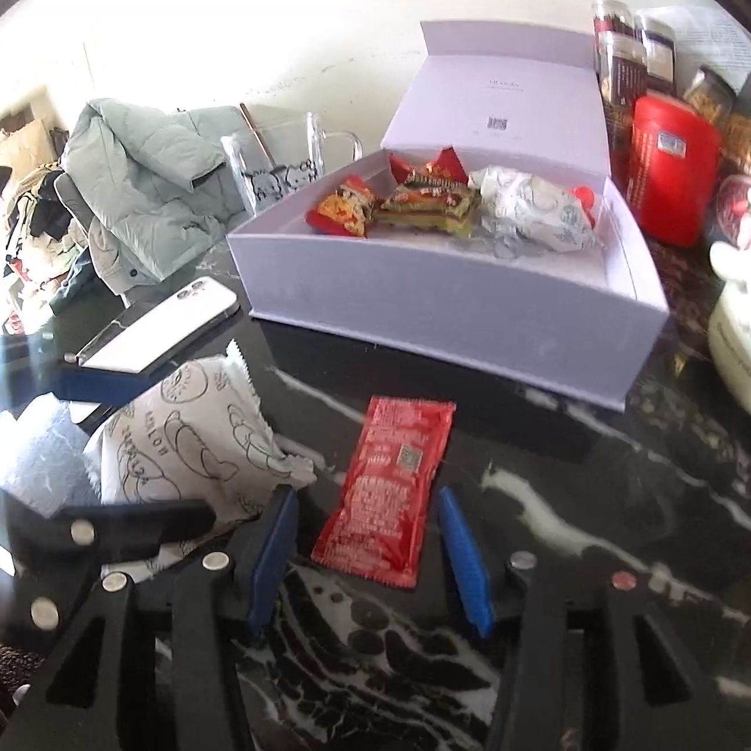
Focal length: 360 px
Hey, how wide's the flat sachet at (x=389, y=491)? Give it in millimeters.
About 34 millimeters.
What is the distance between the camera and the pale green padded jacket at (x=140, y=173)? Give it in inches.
Somewhere near 21.7 inches.
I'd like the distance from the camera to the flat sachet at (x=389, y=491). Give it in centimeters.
The camera is 13.0 centimeters from the flat sachet at (x=389, y=491).
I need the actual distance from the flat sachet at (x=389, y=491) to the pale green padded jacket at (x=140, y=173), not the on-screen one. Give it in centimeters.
Approximately 86.2 centimeters.
